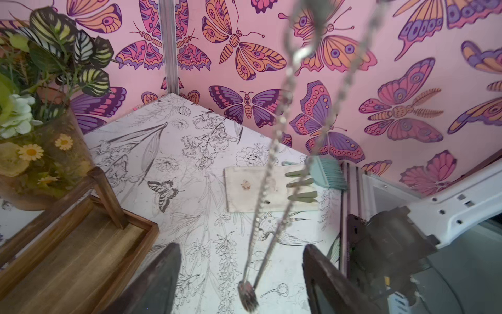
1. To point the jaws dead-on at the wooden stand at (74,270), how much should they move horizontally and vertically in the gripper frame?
Left: 10.8 inches; down: 7.9 inches
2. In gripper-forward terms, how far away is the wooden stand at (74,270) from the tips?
4.4 inches
